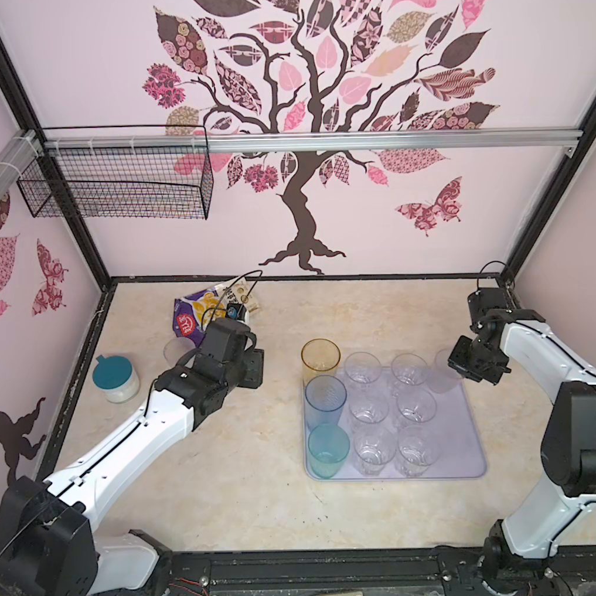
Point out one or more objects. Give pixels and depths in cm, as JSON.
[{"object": "lilac plastic tray", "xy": [388, 422], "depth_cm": 94.9}, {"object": "yellow tall glass", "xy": [322, 357], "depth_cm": 90.5}, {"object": "clear glass back row", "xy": [412, 411], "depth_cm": 95.6}, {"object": "clear glass", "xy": [418, 452], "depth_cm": 89.3}, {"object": "teal frosted glass", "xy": [328, 445], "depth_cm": 89.7}, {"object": "blue tall glass", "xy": [321, 407], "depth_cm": 81.7}]
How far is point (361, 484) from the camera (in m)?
0.870
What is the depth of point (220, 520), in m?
0.827
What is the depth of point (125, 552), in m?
0.567
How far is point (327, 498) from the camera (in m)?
0.854
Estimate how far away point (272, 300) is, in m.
1.186
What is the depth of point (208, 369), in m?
0.627
